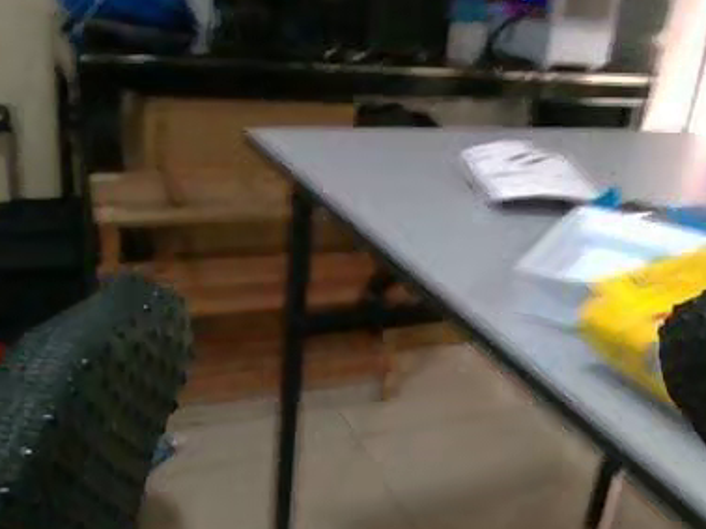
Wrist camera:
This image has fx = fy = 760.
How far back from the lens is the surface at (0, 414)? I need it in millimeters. Roughly 68 mm
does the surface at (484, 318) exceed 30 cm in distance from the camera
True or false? True
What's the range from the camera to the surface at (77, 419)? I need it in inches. Roughly 2.8 in
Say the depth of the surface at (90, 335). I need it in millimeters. Roughly 80 mm
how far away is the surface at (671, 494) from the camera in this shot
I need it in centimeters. Roughly 34.2 cm
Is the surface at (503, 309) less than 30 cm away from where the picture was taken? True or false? False
